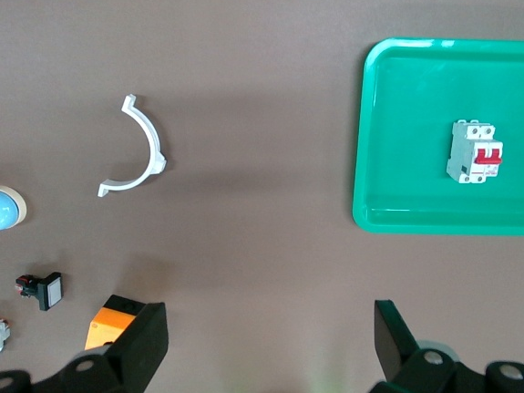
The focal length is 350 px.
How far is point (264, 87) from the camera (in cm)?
46.9
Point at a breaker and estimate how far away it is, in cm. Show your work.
Location: (475, 160)
Endpoints: (471, 182), (480, 123)
Span in the image = √((480 − 471)² + (182 − 123)²) = 60 px
Physical span ≈ 7.8 cm
Depth = focal length × physical span ÷ span in the image = 350 × 7.8 ÷ 60 = 45.5 cm
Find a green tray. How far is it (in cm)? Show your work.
Location: (521, 87)
Endpoints: (467, 233), (472, 40)
Span in the image = √((472 − 467)² + (233 − 40)²) = 193 px
Physical span ≈ 26.4 cm
Depth = focal length × physical span ÷ span in the image = 350 × 26.4 ÷ 193 = 47.9 cm
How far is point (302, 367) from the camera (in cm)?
62.1
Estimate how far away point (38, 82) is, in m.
0.465
